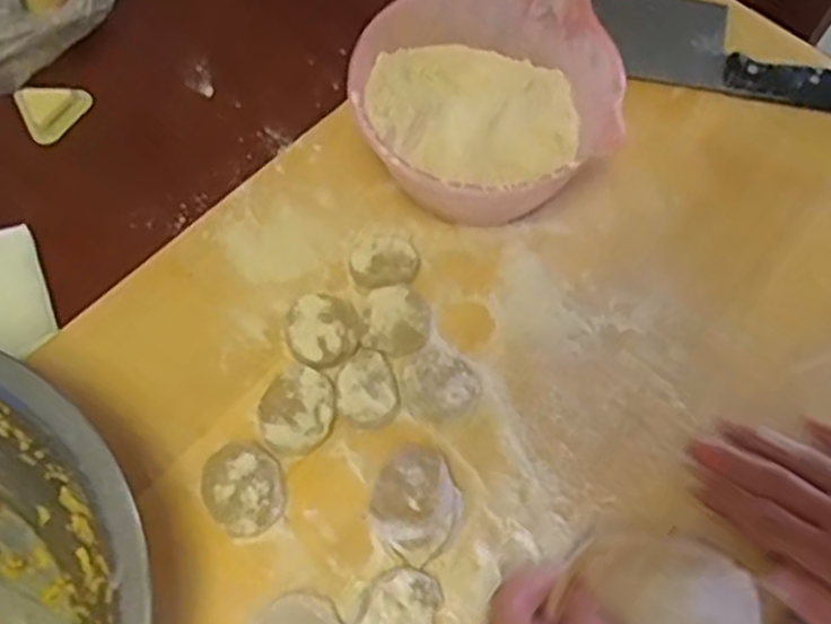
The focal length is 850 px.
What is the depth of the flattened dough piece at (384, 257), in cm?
51.9
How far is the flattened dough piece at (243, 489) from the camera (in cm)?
45.7
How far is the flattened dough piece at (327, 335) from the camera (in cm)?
49.8
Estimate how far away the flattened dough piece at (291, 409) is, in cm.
47.5
